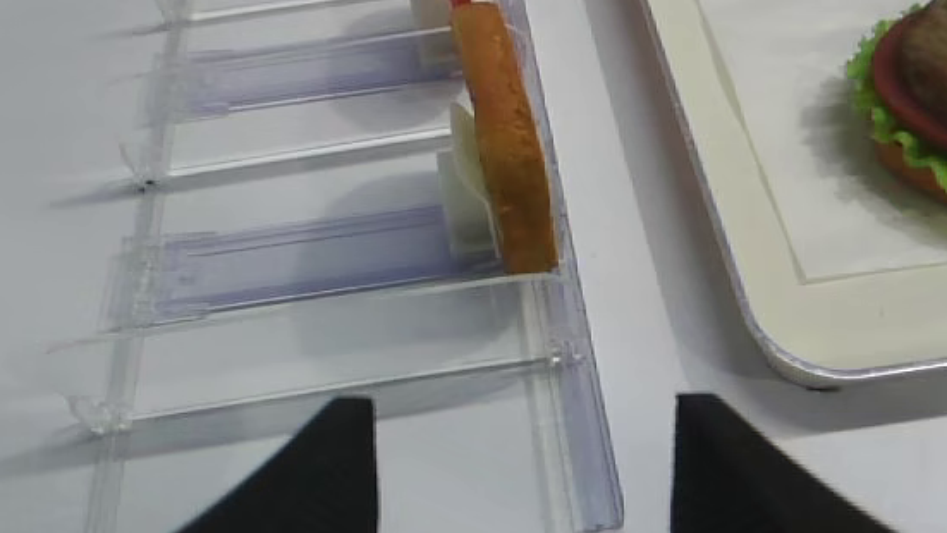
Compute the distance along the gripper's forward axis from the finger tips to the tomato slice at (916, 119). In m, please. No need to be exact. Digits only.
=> 0.22
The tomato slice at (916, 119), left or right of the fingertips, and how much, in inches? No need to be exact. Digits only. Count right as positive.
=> +6
